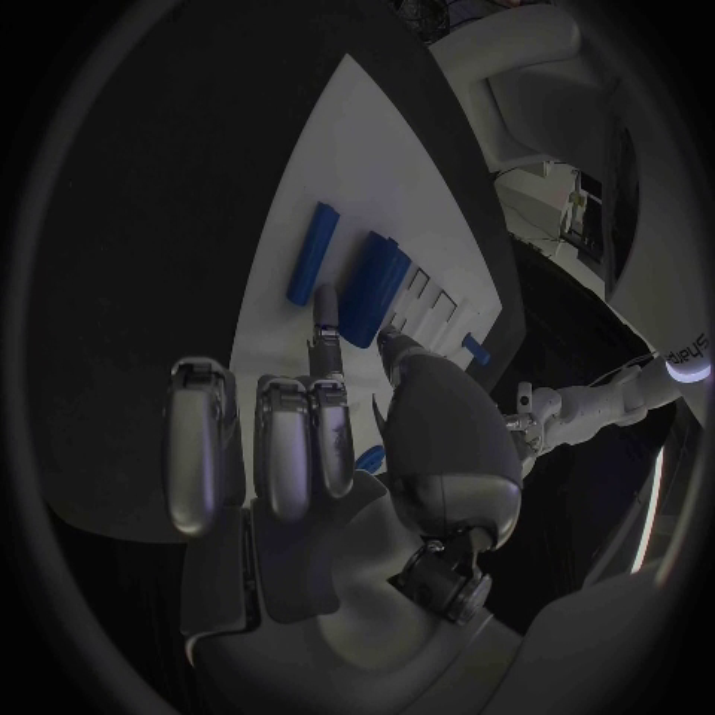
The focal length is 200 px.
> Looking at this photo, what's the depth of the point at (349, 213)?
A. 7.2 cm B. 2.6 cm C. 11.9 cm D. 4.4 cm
C
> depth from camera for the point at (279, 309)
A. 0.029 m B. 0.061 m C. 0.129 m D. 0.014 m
C
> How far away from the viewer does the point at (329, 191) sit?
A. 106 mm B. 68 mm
A
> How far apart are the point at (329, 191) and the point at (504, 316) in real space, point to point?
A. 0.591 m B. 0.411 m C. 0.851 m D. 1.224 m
B
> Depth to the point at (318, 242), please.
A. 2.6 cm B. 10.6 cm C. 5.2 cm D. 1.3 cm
B
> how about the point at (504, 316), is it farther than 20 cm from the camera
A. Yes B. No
A
